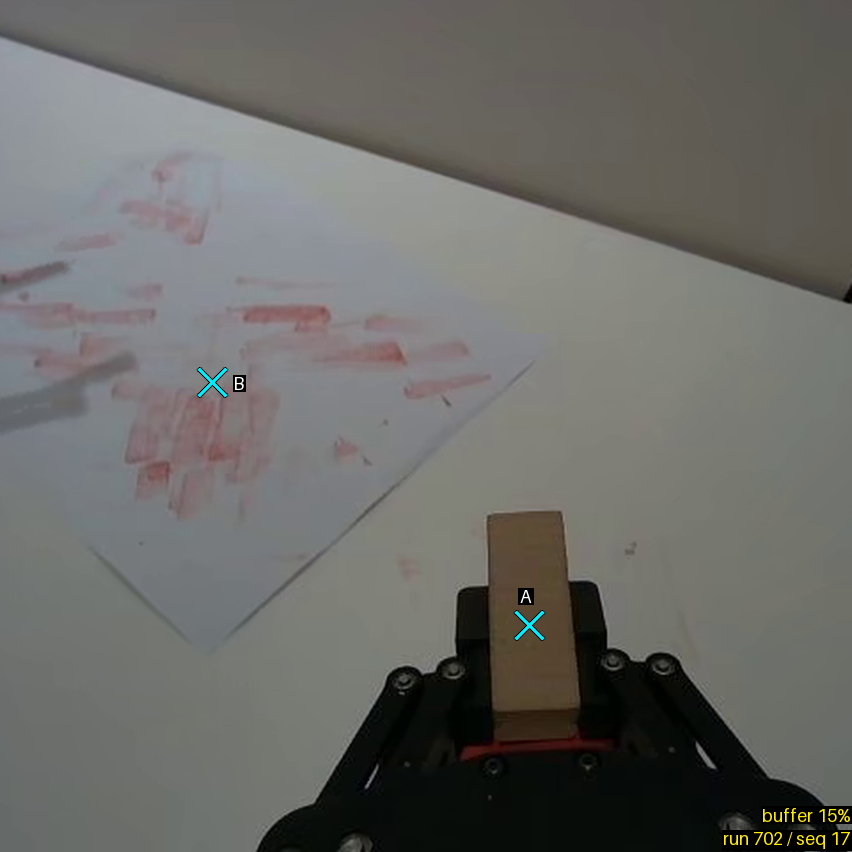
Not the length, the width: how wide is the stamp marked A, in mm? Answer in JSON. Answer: {"estimate_mm": 17}
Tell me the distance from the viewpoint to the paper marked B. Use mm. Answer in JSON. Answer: {"estimate_mm": 325}
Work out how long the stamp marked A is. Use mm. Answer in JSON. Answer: {"estimate_mm": 49}
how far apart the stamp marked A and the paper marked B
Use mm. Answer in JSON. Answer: {"estimate_mm": 235}
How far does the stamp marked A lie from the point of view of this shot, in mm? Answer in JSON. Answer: {"estimate_mm": 149}
